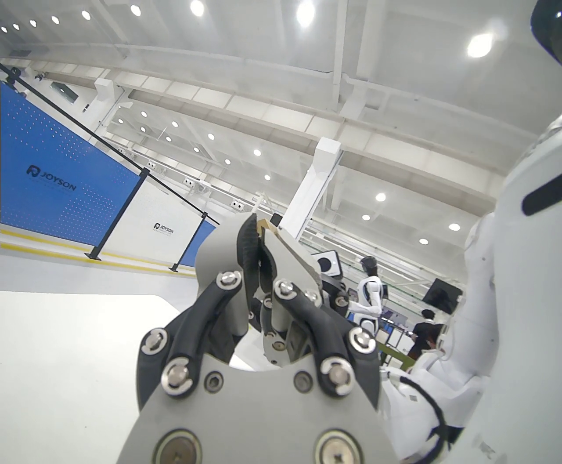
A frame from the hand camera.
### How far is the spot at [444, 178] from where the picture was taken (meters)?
3.70 m

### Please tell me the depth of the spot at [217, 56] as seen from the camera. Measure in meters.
4.84 m

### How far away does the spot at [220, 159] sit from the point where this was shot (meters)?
7.37 m

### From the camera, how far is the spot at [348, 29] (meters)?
3.03 m

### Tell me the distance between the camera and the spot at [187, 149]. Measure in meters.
7.49 m

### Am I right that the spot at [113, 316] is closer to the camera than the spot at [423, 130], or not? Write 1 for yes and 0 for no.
1

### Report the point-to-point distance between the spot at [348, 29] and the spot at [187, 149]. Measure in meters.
6.07 m

